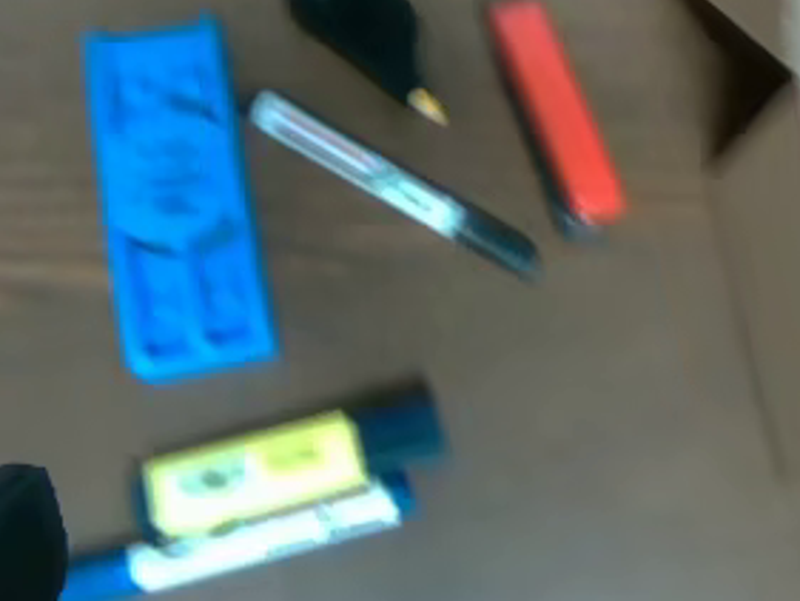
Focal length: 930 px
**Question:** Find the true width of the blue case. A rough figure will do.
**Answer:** 52 mm

